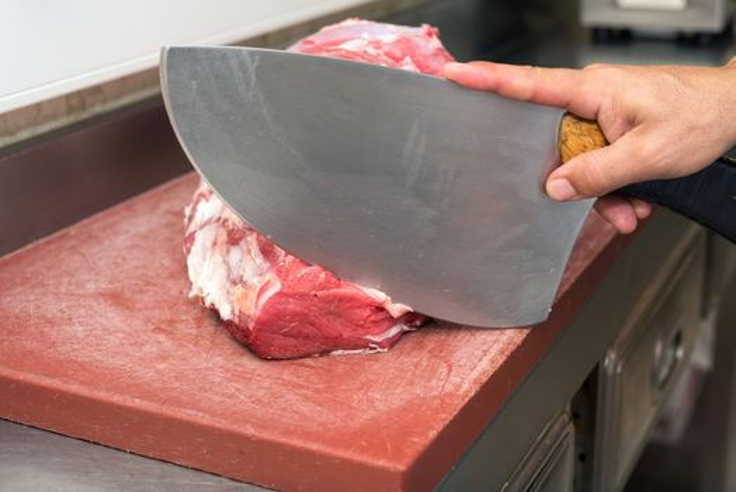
**The raw meat — how wide is it in reality? Round it.**
0.17 m

**Which object, the drawer handle @ column 667, row 357 or the meat cleaver, has more distance to the camera?**
the drawer handle

**How about the meat cleaver, does it exceed 0.1 m across? Reply YES or NO.**
YES

**Between the raw meat @ column 283, row 279 and the drawer handle @ column 667, row 357, what's the distance? Round it.**
0.51 m

